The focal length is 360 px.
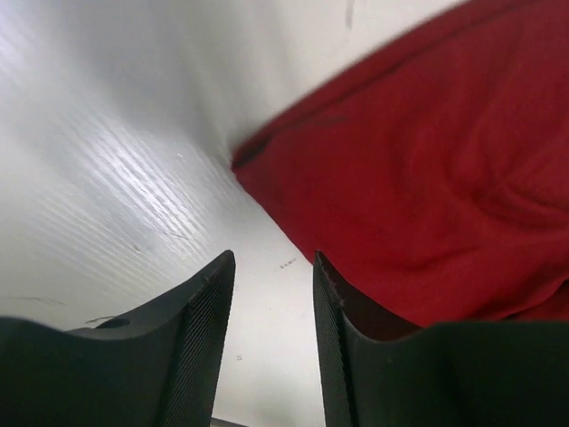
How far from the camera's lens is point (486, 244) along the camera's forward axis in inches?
11.91

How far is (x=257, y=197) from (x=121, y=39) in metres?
0.09

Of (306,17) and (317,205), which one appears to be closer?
(306,17)

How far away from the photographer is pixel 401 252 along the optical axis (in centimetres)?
26.3

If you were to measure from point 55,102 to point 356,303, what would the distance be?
11.6 cm

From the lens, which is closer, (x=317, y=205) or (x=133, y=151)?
(x=133, y=151)

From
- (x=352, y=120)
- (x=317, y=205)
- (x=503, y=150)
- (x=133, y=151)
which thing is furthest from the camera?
(x=503, y=150)

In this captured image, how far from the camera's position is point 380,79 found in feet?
0.51

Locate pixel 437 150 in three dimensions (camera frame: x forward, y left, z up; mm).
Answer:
(197, -85, 35)

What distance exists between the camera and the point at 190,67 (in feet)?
0.41

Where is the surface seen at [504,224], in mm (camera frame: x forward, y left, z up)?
(288, -180, -9)

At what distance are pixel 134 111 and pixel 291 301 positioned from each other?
177 mm

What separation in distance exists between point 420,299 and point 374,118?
0.725 ft

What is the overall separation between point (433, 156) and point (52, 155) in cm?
18.4

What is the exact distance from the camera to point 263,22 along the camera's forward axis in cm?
12.4

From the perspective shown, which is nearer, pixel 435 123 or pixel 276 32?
pixel 276 32

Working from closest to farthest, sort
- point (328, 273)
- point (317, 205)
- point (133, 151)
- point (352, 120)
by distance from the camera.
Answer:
point (328, 273) < point (133, 151) < point (352, 120) < point (317, 205)

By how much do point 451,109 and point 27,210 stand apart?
0.20 metres

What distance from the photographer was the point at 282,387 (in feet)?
1.24

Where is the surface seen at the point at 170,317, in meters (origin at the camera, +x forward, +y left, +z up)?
(0.079, 0.025, -0.023)

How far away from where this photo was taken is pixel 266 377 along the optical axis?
1.124ft

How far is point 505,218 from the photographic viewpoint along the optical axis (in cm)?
28.3

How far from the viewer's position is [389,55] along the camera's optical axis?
0.15 m
